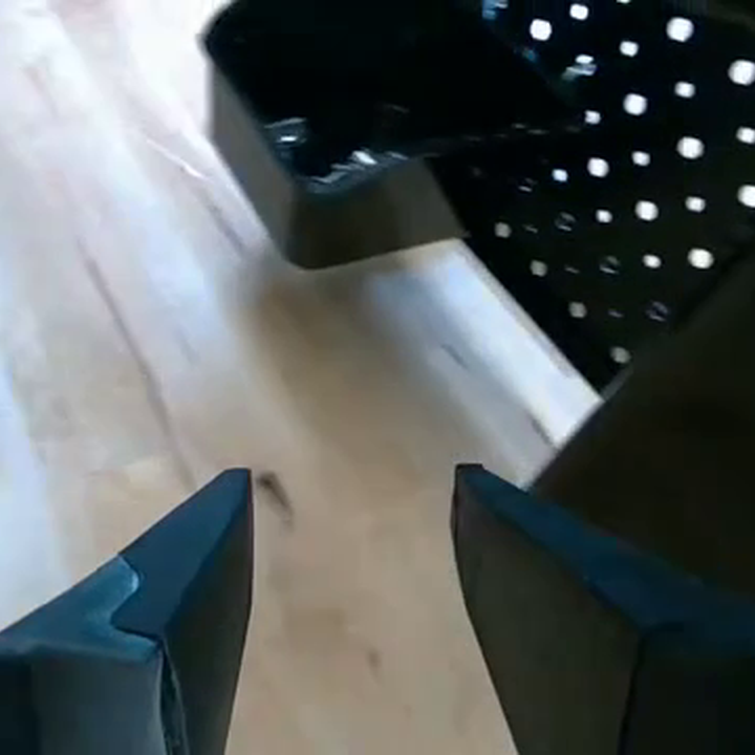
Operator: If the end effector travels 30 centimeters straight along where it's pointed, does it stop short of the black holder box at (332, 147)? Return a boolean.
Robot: false
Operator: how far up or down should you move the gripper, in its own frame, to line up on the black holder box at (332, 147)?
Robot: 4.8 centimeters up
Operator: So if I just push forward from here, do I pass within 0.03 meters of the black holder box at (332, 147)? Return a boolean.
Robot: false
